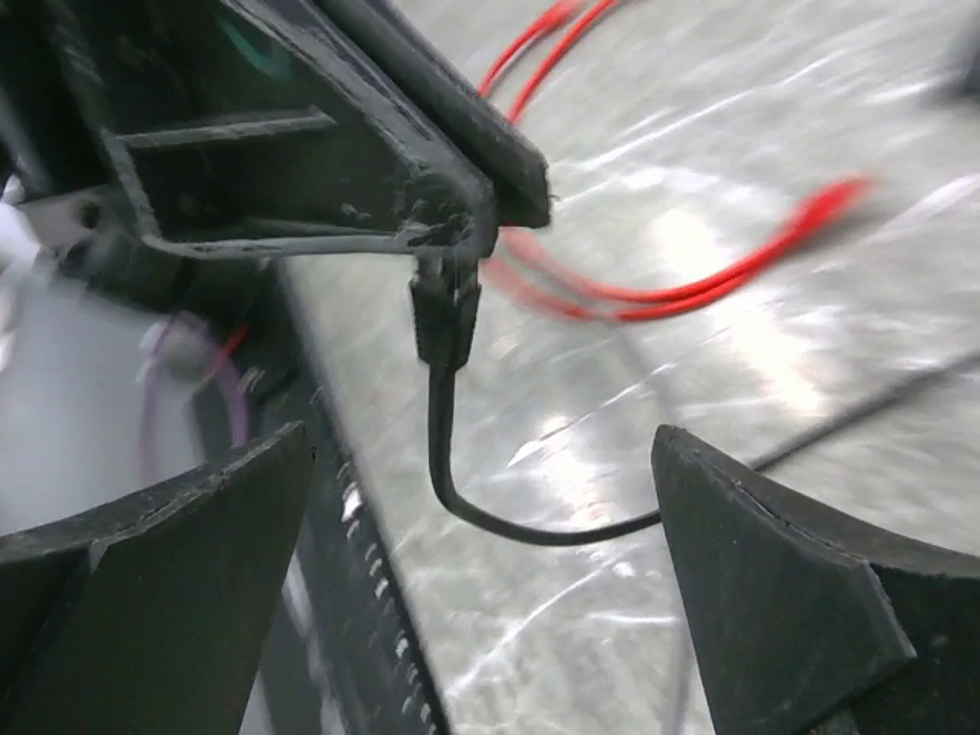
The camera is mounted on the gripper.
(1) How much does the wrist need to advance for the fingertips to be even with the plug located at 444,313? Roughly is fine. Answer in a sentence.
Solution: Along where the gripper points, the separation between its tips and the plug located at 444,313 is 0.01 m.
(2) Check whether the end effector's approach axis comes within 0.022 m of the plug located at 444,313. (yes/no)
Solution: No.
